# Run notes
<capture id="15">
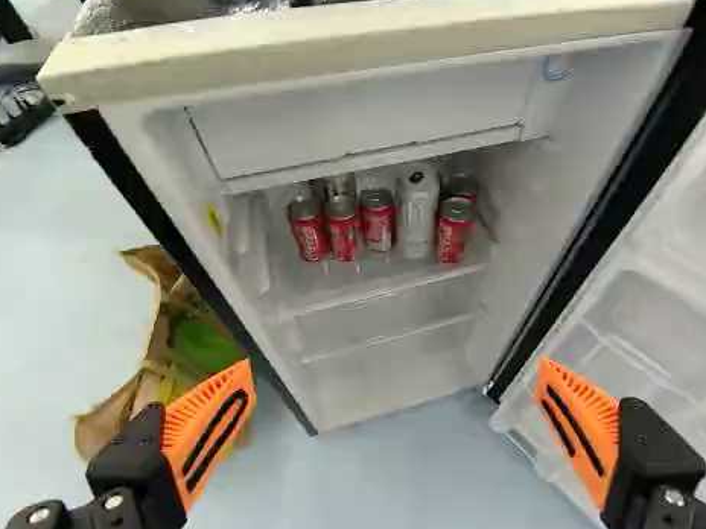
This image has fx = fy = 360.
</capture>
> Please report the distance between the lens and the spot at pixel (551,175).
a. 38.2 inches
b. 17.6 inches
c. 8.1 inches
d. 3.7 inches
b.
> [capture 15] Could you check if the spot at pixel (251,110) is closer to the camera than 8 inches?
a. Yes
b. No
b.
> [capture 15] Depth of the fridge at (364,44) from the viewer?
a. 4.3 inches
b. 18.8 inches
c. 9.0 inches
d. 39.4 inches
c.
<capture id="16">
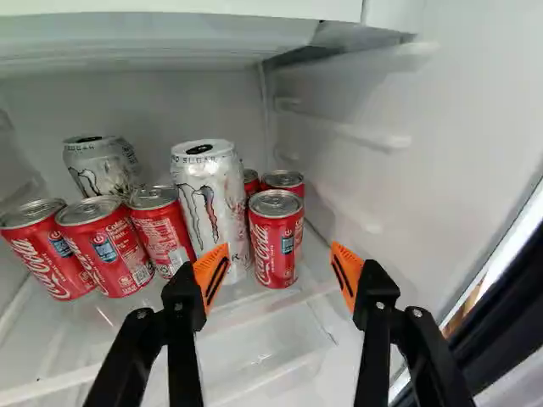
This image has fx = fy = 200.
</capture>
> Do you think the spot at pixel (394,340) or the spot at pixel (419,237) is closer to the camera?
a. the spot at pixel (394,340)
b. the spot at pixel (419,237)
a.
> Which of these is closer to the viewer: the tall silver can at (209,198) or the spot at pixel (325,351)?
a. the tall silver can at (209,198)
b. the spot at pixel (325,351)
a.
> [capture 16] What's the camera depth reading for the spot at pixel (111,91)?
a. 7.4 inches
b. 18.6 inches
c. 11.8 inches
c.
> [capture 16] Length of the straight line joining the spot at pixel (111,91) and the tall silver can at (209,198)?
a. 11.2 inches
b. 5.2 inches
a.
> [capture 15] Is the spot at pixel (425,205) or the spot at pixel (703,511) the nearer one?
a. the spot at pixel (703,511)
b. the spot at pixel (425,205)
a.
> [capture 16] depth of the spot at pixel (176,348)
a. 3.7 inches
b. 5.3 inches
a.
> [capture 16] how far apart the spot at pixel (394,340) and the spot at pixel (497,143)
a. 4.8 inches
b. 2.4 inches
a.
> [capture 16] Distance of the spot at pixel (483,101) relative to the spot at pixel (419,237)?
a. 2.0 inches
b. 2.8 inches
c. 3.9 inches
c.
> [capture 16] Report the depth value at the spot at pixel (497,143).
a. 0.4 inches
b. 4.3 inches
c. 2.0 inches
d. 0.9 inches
b.
